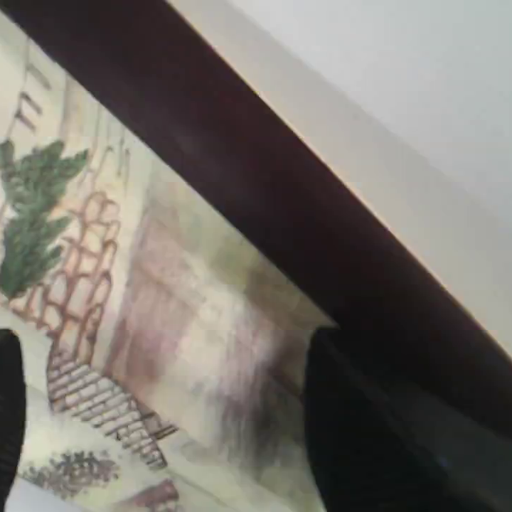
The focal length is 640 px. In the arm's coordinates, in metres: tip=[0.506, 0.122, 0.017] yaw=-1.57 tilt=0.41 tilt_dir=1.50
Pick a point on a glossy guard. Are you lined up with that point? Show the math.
Glossy guard: at (269, 184)
Going straight down, the gripper lands at: (189, 344)
Gap right in the image ≈ 0.013 m
Gap up in the image ≈ 0.034 m
Image right, in the arm's axes = (cos(yaw), sin(yaw)) = (cos(-1.57), sin(-1.57)) = (0.001, -1.000)
Image up, in the arm's axes = (-sin(yaw), cos(yaw)) = (1.000, 0.001)
Move = gap right × image right + gap up × image up = 0.013 × (0.001, -1.000) + 0.034 × (1.000, 0.001) = (0.034, -0.013) m
Goal = tip + move = (0.506, 0.122) + (0.034, -0.013) = (0.540, 0.109) m
Length of the move = √(0.034² + (-0.013)²) = 0.036 m
Lined up (within 0.02 m)? 0.036 ≥ 0.02, so no
